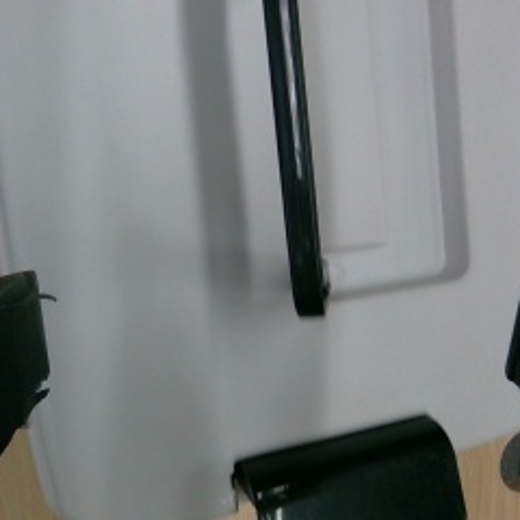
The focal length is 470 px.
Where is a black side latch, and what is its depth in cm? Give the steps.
Pixel: (347, 473)
Endpoints: (235, 468), (458, 468)
Size in pixels = 458 - 235 = 223 px
Physical size ~ 7.1 cm
Depth = focal length * physical size / size in pixels = 470 * 7.1 / 223 = 15.0 cm
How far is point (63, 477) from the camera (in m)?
0.132
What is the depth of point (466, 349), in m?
0.161
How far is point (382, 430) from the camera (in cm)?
15.0
